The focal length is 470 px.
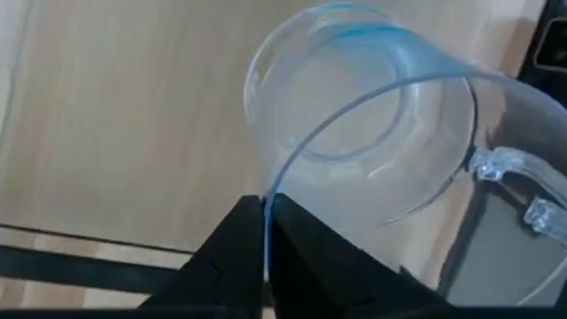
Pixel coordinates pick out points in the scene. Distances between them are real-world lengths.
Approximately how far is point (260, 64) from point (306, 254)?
0.130m

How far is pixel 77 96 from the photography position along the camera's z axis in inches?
6.57

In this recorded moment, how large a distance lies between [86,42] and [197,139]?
5.9 cm

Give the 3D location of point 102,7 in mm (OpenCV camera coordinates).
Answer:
(-66, -55, 161)

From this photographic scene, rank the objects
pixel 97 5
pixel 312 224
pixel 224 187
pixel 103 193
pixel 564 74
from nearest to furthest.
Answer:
pixel 312 224 < pixel 97 5 < pixel 103 193 < pixel 224 187 < pixel 564 74

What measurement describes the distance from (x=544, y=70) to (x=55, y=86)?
41.2 cm

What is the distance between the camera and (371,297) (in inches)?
2.50

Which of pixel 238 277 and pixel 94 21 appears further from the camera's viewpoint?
pixel 94 21

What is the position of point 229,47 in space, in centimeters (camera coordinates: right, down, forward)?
(-2.2, -4.5, 18.6)

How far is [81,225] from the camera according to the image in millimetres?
182

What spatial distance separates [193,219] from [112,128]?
54 mm

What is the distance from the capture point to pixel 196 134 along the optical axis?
7.53 inches

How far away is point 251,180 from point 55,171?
0.082 m

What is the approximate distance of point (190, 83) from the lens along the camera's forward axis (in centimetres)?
18.4

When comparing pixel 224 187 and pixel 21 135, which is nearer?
pixel 21 135

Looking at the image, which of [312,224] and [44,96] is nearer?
[312,224]

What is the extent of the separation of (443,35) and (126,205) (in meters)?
0.164

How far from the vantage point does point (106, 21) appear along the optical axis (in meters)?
0.163

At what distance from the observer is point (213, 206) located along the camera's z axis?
0.670 feet

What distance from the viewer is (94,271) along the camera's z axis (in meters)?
0.155

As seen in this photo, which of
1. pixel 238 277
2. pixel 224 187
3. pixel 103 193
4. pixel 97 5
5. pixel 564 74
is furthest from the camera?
pixel 564 74

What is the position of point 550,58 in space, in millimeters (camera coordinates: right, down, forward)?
(225, -87, 428)

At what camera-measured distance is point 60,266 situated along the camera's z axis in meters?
0.150
